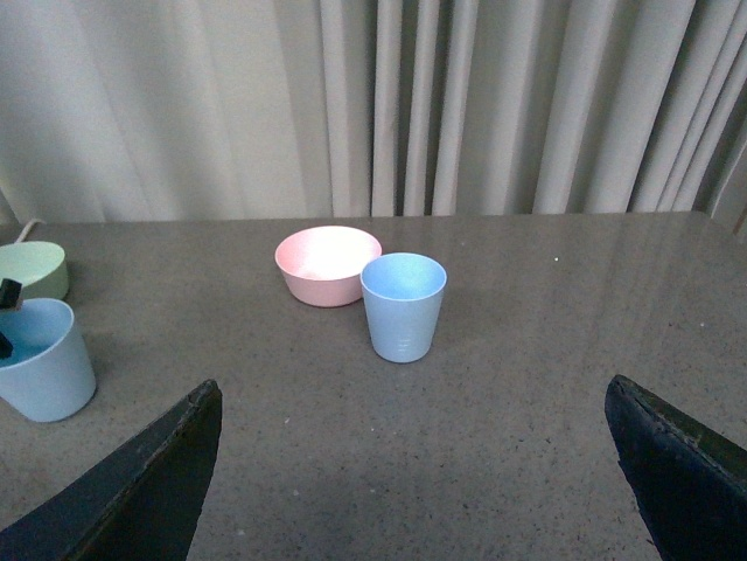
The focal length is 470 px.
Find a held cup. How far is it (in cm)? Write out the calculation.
Location: (46, 361)
Edge pixels: (48, 298), (48, 421)
Size in the image = 421 - 298 = 123 px
Physical size: about 10.3 cm
Distance = focal length * physical size / size in the image = 470 * 10.3 / 123 = 39.4 cm
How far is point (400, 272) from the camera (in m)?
0.454
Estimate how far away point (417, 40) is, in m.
0.564
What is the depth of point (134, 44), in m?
0.572
